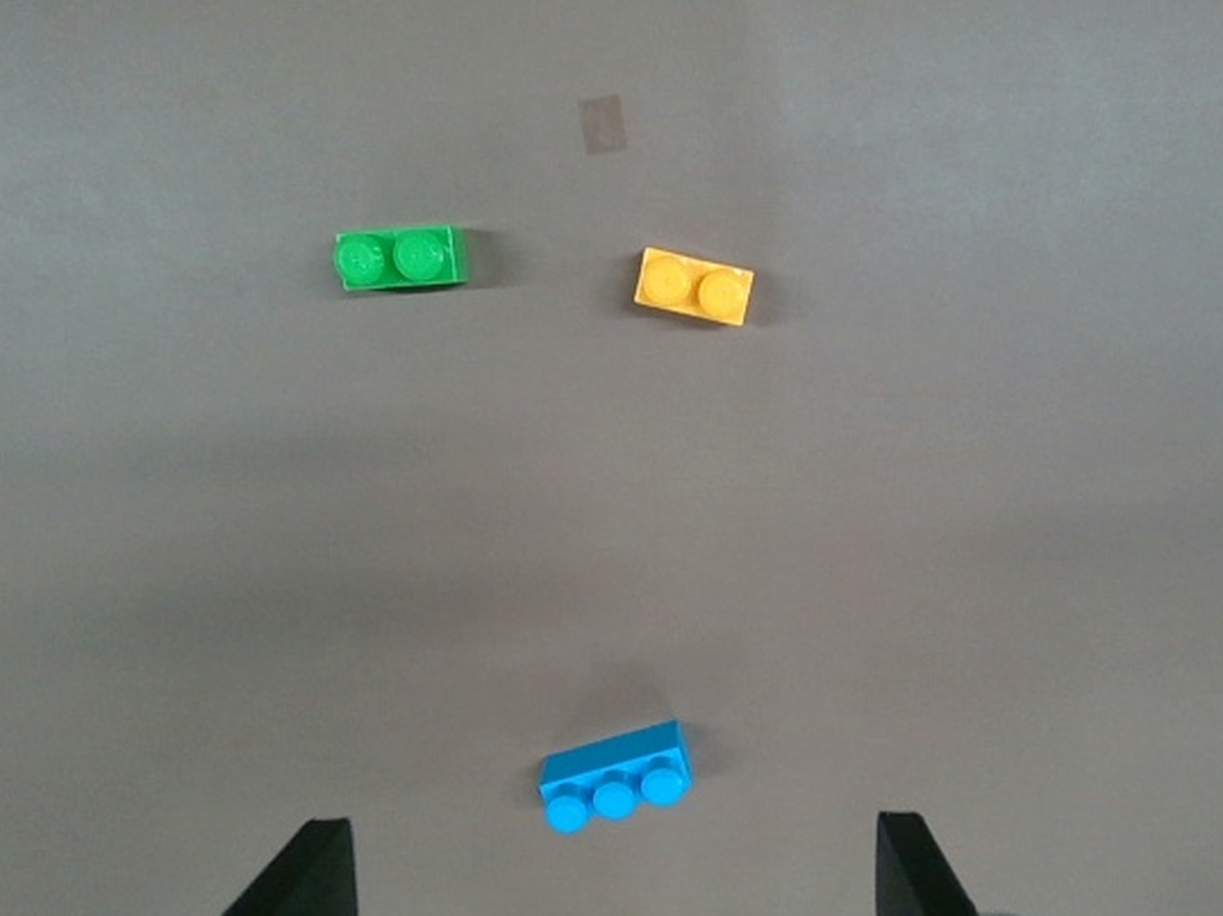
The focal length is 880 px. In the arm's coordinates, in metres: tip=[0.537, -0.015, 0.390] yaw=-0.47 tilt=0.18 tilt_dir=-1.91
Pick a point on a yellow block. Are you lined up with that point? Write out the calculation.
Yellow block: pixel (685, 285)
Where the gripper would land: (642, 433)
Error right in the picture ≈ 0.026 m
Error up in the picture ≈ 0.090 m
Picture right, in the arm's axes = (cos(yaw), sin(yaw)) = (cos(-0.47), sin(-0.47)) = (0.892, -0.453)
Picture up, in the arm's axes = (-sin(yaw), cos(yaw)) = (0.453, 0.892)
Move = error right × picture right + error up × picture up = 0.026 × (0.892, -0.453) + 0.090 × (0.453, 0.892) = (0.064, 0.069) m
New position = tip + move = (0.537, -0.015) + (0.064, 0.069) = (0.601, 0.054) m
Length of the move = √(0.064² + 0.069²) = 0.094 m
Lined up (within 0.02 m)? 0.094 ≥ 0.02, so no
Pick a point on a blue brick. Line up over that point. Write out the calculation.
Blue brick: pixel (605, 778)
Where the gripper would land: (642, 433)
Error right in the picture ≈ -0.028 m
Error up in the picture ≈ -0.216 m
Picture right, in the arm's axes = (cos(yaw), sin(yaw)) = (cos(-0.47), sin(-0.47)) = (0.892, -0.453)
Picture up, in the arm's axes = (-sin(yaw), cos(yaw)) = (0.453, 0.892)
Move = error right × picture right + error up × picture up = -0.028 × (0.892, -0.453) + (-0.216) × (0.453, 0.892) = (-0.123, -0.180) m
New position = tip + move = (0.537, -0.015) + (-0.123, -0.180) = (0.414, -0.195) m
Length of the move = √((-0.123)² + (-0.180)²) = 0.218 m
Lined up to begin with (within 0.02 m)? 0.218 ≥ 0.02, so no
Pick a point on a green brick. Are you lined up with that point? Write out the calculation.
Green brick: pixel (392, 255)
Where the gripper would land: (642, 433)
Error right in the picture ≈ -0.132 m
Error up in the picture ≈ 0.109 m
Picture right, in the arm's axes = (cos(yaw), sin(yaw)) = (cos(-0.47), sin(-0.47)) = (0.892, -0.453)
Picture up, in the arm's axes = (-sin(yaw), cos(yaw)) = (0.453, 0.892)
Move = error right × picture right + error up × picture up = -0.132 × (0.892, -0.453) + 0.109 × (0.453, 0.892) = (-0.068, 0.157) m
New position = tip + move = (0.537, -0.015) + (-0.068, 0.157) = (0.469, 0.142) m
Length of the move = √((-0.068)² + 0.157²) = 0.171 m
Lined up (within 0.02 m)? 0.171 ≥ 0.02, so no
